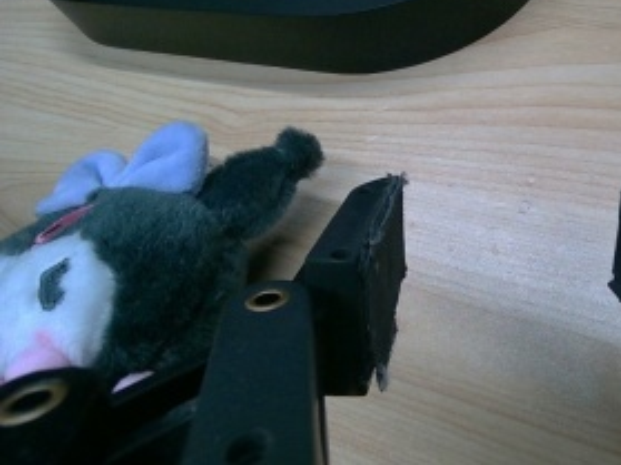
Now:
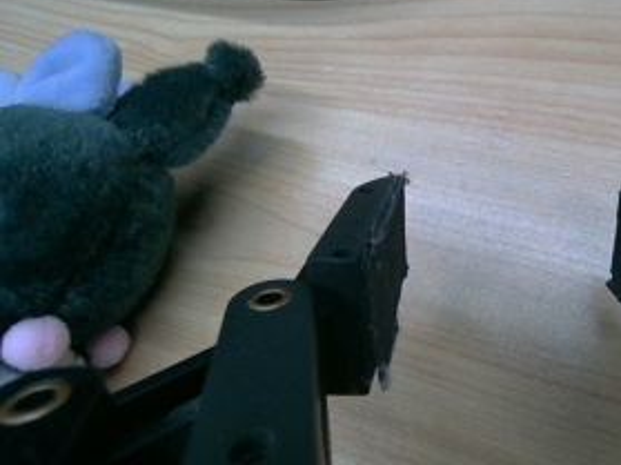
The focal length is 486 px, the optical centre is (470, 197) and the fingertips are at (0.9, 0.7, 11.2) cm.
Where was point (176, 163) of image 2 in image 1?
[251, 237]
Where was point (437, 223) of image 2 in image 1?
[471, 285]
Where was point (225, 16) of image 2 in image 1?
[282, 90]
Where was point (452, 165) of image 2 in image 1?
[485, 230]
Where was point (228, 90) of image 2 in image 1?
[294, 170]
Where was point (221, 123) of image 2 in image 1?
[288, 200]
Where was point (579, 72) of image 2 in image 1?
[602, 139]
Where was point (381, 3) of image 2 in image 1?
[420, 76]
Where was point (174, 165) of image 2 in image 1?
[249, 238]
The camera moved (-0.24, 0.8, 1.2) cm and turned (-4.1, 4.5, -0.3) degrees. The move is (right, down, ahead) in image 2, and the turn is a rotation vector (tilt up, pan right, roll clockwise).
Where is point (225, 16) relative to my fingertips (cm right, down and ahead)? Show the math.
Same point in image 1: (282, 90)
Lens distortion: small
Without the rotation = (282, 90) rotated by (4.1, -4.5, 0.3) degrees = (233, 47)
Shift in y = 47 - 16 = 31 px
Pixels from centre = 47 - 197 = -150 px
Depth = (focal length × move down - pixels from centre × move ahead) / shift = (486 × 0.8 - (-150) × 1.2) / 31 = (388.8 - (-180)) / 31 = 568.8 / 31 = 18.3 cm
Right of the camera = (x - centre x) × depth / focal length = (225 - 470) × 18.3 / 486 = -9.2 cm
Down from the camera = (y - centre y) × depth / focal length = (16 - 197) × 18.3 / 486 = -6.8 cm
From the fingertips = (right, down, depth) - fingertips = (-9.2, -6.8, 18.3) - (0.9, 0.7, 11.2) = (-10.1, -7.5, 7.1) cm
Would the fingertips close on that exact spot? no
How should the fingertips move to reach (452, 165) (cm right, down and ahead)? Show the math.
Same point in image 1: (485, 230)
Lens distortion: small
Without the rotation = (485, 230) rotated by (4.1, -4.5, 0.3) degrees = (447, 195)
Shift in y = 195 - 165 = 30 px
Pixels from centre = 195 - 197 = -2 px
Depth = (focal length × move down - pixels from centre × move ahead) / shift = (486 × 0.8 - (-2) × 1.2) / 30 = (388.8 - (-2.4)) / 30 = 391.2 / 30 = 13.0 cm
Right of the camera = (x - centre x) × depth / focal length = (452 - 470) × 13.0 / 486 = -0.5 cm
Down from the camera = (y - centre y) × depth / focal length = (165 - 197) × 13.0 / 486 = -0.9 cm
From the fingertips = (right, down, depth) - fingertips = (-0.5, -0.9, 13.0) - (0.9, 0.7, 11.2) = (-1.4, -1.6, 1.8) cm
Would the fingertips close on that exact spot? no
